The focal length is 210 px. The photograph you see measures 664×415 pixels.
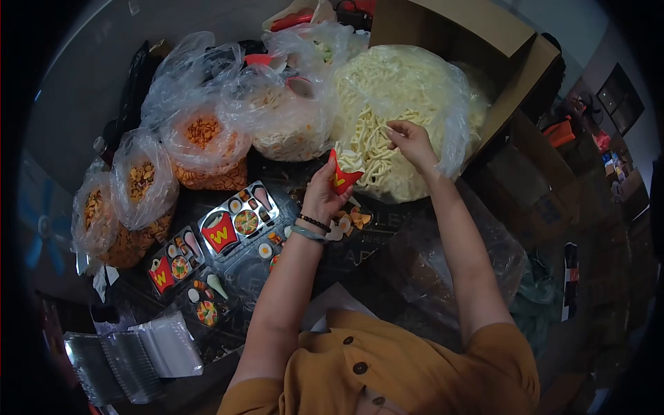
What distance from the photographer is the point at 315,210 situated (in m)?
0.36

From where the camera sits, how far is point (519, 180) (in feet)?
2.31

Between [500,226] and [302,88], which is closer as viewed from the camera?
[302,88]

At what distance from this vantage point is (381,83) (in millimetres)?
461

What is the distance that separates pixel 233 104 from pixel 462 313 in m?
0.57

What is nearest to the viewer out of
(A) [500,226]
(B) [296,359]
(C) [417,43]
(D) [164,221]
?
(B) [296,359]

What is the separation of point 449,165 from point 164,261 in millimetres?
636

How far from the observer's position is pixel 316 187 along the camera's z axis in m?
0.38

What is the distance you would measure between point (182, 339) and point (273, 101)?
0.67 meters

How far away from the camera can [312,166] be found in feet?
1.75

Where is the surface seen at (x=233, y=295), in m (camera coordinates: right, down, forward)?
(-0.241, 0.194, 0.396)

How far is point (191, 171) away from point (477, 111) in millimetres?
712

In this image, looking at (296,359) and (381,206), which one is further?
(381,206)

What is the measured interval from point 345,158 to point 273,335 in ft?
1.12

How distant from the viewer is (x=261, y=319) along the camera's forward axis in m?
0.28

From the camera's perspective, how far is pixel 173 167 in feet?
1.29

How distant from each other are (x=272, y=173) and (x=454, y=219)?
1.440 ft

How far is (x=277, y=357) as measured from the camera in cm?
23.8

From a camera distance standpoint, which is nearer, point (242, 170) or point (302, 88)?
point (302, 88)

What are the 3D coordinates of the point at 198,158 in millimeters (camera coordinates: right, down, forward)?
(-296, -100, 355)

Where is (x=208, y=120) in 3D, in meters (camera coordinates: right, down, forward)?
(-0.390, -0.254, 0.491)

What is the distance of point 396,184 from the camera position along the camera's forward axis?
48.8 centimetres

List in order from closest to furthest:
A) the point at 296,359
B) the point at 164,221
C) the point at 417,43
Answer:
the point at 296,359 → the point at 164,221 → the point at 417,43
